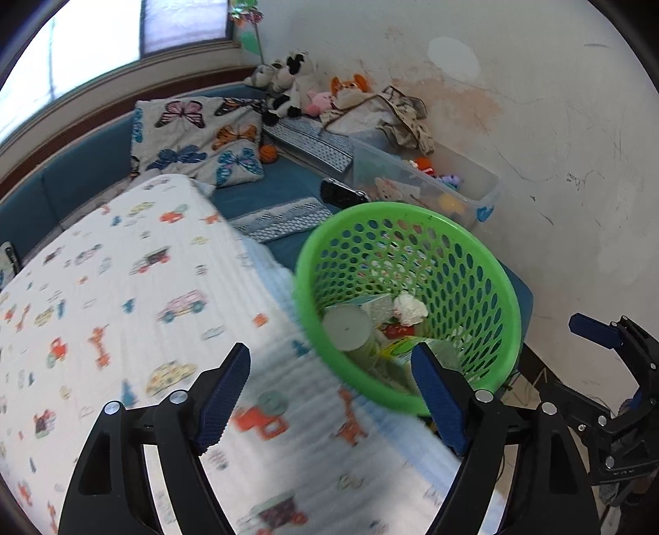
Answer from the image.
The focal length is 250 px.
As far as I can tell, the bed at pixel (x=123, y=288) is 0.215 meters from the camera.
The Euclidean distance from the white paper cup at pixel (x=347, y=329) to the bed at pixel (x=123, y=288) measures 0.253 meters.
The z-distance from the camera to the white paper cup at pixel (x=347, y=329) is 0.252 meters.
The vector from the point at (x=368, y=360) to the point at (x=287, y=112) has a length of 1.079 meters.
The range from the camera to the point at (x=368, y=360) is 0.252 meters.
